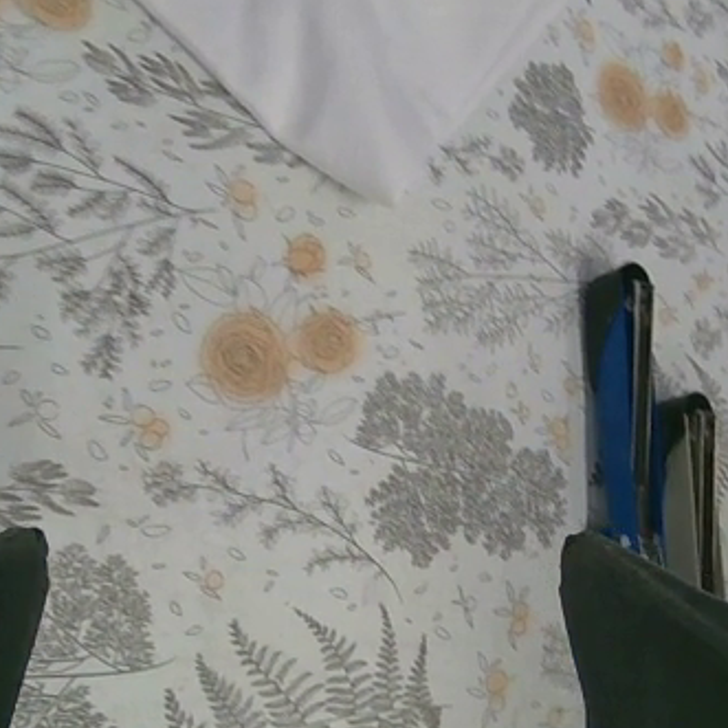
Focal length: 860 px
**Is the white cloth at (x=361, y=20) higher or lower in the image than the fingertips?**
Higher.

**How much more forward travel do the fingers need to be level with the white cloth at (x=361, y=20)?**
Around 0.302 m.

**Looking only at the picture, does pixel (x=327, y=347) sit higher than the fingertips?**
Yes.

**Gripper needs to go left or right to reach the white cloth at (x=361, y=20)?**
Right.

